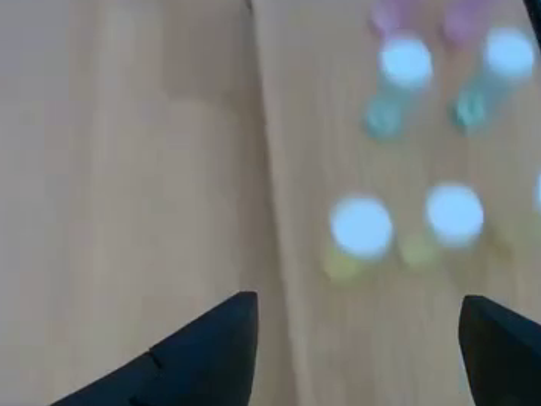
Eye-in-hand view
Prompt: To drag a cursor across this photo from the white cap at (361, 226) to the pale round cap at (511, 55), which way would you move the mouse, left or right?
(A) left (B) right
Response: B

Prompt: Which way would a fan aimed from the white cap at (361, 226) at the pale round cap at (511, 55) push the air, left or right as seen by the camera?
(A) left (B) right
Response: B

